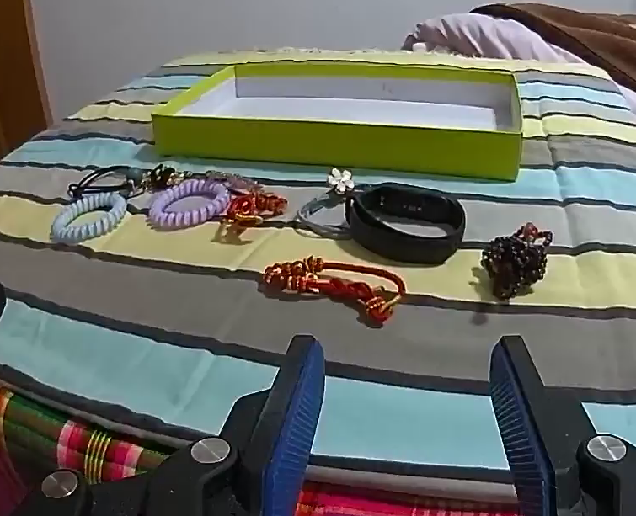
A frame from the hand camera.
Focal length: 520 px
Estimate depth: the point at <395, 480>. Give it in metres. 0.156 m
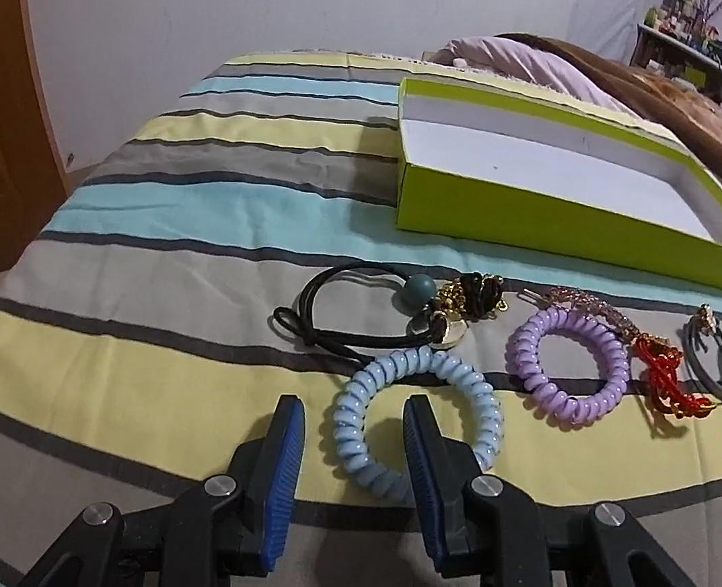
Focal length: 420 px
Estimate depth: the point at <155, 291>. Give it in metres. 0.156 m
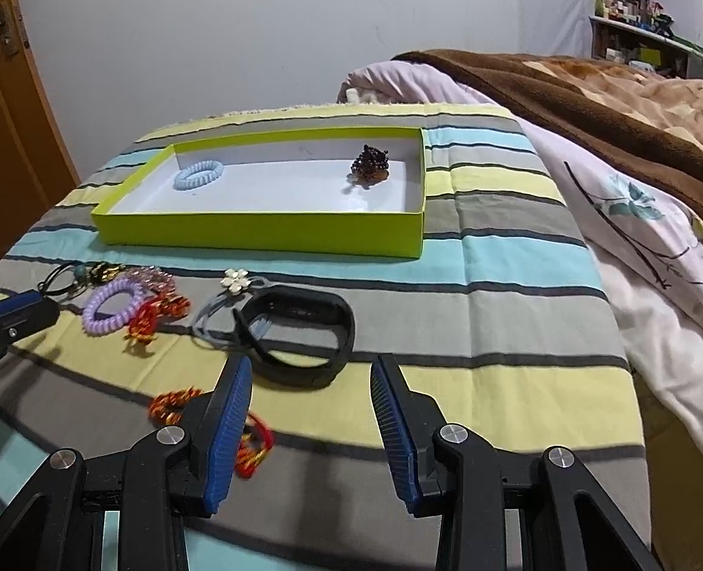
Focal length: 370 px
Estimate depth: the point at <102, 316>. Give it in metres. 0.221 m
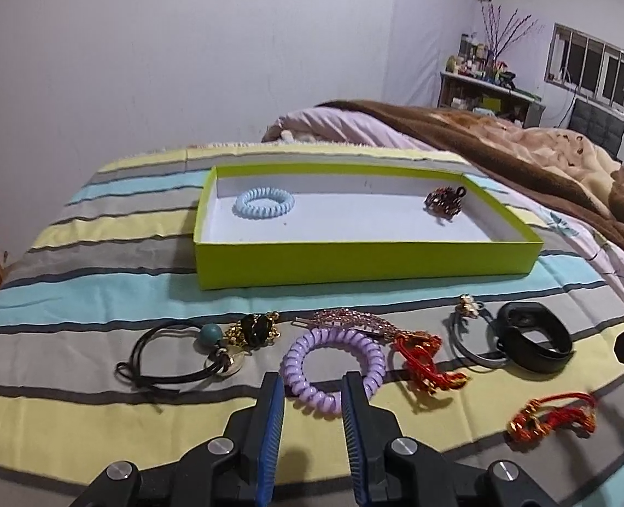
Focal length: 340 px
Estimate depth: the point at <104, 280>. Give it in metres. 0.211 m
